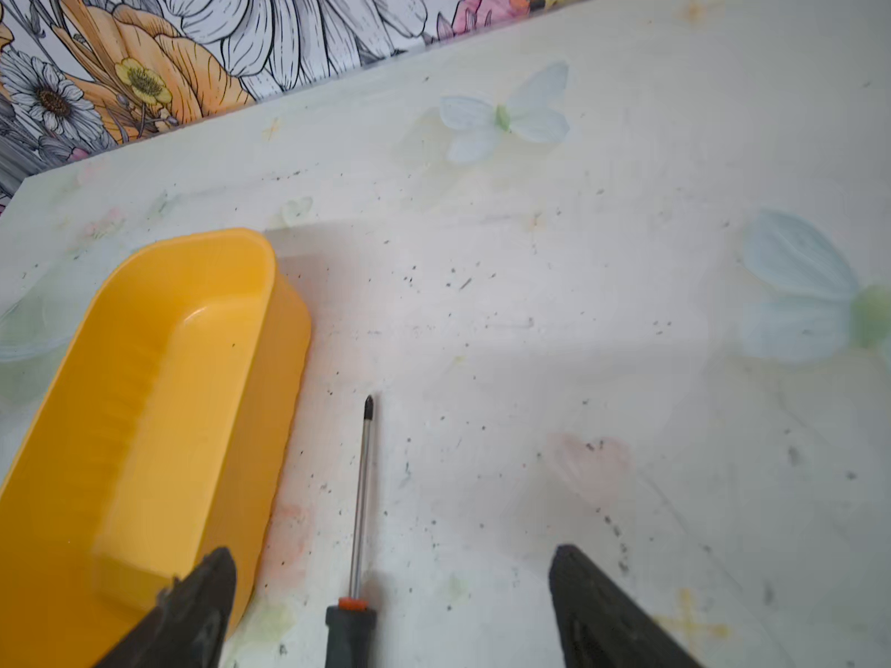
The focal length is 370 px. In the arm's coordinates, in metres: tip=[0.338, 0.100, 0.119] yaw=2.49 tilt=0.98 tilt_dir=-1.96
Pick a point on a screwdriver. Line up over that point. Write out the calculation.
Screwdriver: at (350, 618)
Spot straight below the gripper: (469, 556)
Gap right in the picture ≈ -0.056 m
Gap up in the picture ≈ -0.024 m
Picture right, in the arm's axes = (cos(yaw), sin(yaw)) = (cos(2.49), sin(2.49)) = (-0.795, 0.606)
Picture up, in the arm's axes = (-sin(yaw), cos(yaw)) = (-0.606, -0.795)
Move = gap right × picture right + gap up × picture up = -0.056 × (-0.795, 0.606) + (-0.024) × (-0.606, -0.795) = (0.059, -0.015) m
Target = tip + move = (0.338, 0.100) + (0.059, -0.015) = (0.397, 0.085) m
Length of the move = √(0.059² + (-0.015)²) = 0.061 m
Lined up to begin with (within 0.02 m)? 0.061 ≥ 0.02, so no
